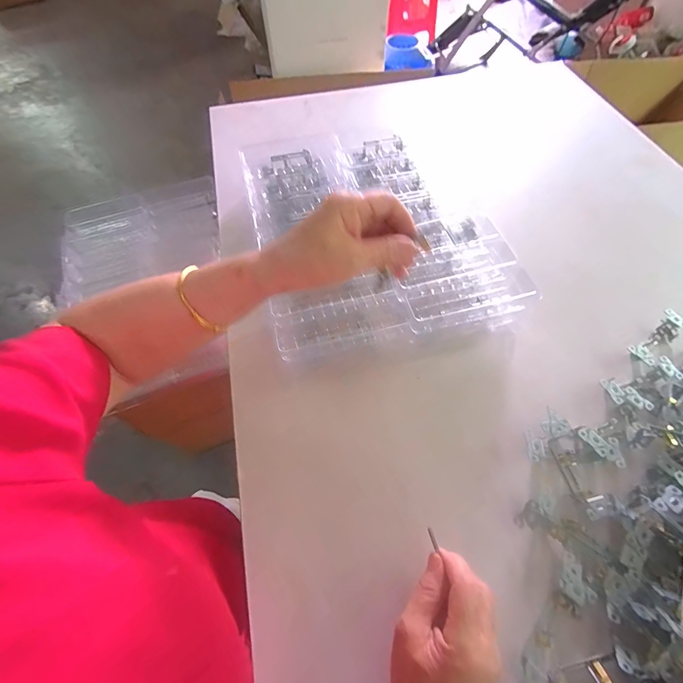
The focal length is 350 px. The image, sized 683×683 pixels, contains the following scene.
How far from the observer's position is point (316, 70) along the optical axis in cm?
180.2

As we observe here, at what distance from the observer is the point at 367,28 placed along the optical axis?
65.77 inches

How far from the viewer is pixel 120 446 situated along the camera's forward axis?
1.021 m

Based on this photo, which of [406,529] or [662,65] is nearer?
[406,529]

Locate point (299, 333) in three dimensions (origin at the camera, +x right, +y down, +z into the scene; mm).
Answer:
(-54, -10, 449)

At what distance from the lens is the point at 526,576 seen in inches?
14.21

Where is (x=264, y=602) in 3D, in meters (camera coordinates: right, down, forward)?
(-0.082, 0.280, 0.373)

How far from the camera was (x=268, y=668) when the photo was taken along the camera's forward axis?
13.18 inches

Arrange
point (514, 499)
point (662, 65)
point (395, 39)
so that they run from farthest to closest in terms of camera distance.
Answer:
point (395, 39), point (662, 65), point (514, 499)

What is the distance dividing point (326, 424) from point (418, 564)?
19.1 cm

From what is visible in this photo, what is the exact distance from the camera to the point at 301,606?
0.368m

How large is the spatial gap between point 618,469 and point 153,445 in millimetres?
1122

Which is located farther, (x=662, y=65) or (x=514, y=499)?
(x=662, y=65)

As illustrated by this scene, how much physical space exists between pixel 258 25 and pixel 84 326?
7.896 ft

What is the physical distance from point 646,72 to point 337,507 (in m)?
2.466

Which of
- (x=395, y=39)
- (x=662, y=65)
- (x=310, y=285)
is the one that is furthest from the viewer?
(x=395, y=39)

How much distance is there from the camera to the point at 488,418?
44.2cm

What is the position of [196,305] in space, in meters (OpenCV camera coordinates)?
(-0.133, -0.033, 0.320)

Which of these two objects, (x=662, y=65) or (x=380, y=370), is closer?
(x=380, y=370)

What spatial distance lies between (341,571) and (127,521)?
0.786 feet

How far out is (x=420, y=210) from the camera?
56.0cm

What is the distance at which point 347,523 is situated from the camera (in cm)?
41.8

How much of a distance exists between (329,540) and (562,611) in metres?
0.243
